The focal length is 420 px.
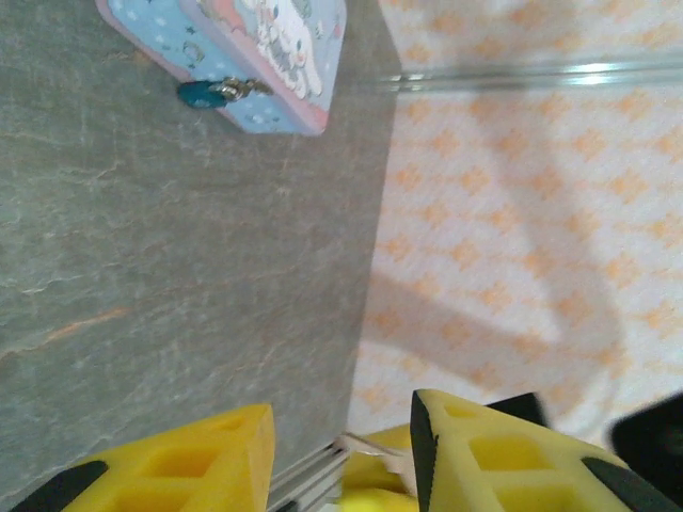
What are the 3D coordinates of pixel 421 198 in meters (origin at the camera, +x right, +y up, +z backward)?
(0.165, 0.113, -0.817)

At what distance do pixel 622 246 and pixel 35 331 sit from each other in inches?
30.61

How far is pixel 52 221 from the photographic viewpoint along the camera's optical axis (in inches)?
9.08

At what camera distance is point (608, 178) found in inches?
27.63

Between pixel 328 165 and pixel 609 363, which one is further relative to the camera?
pixel 609 363

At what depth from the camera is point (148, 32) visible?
250 millimetres

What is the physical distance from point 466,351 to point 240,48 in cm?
63.6

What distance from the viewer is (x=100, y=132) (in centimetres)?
25.1

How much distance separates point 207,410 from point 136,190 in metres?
0.208

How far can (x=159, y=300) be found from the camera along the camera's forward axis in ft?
1.014

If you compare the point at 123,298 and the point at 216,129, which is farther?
the point at 216,129

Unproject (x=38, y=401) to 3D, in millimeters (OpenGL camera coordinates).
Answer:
(-168, -82, -235)

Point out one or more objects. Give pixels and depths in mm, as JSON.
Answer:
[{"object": "padlock", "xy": [202, 95], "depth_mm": 299}]

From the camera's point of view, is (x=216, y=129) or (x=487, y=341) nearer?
(x=216, y=129)

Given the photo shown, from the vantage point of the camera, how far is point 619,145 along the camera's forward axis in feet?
2.309

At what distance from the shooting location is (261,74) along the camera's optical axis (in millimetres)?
272

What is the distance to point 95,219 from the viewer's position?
254 mm

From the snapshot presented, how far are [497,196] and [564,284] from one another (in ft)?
0.623
